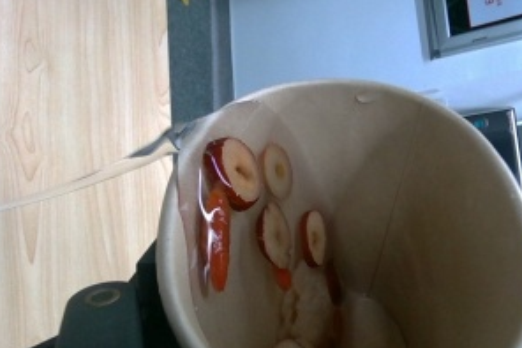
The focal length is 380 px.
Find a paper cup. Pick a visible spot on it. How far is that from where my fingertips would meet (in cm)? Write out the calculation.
Where the fingertips would meet: pixel (327, 220), depth ≈ 11.2 cm
Paper cup: pixel (454, 251), depth ≈ 9.5 cm
Forward = object depth − fingertip depth = 9.5 − 11.2 = -1.7 cm
Right of the fingertips ≈ 3.0 cm
Down from the fingertips ≈ 0.7 cm
Straight-line distance = √(forward² + right² + down²) = √((-1.7)² + 3.0² + 0.7²) = 3.5 cm
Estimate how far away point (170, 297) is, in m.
0.07
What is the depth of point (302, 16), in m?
1.53
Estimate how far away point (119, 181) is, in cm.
42.1
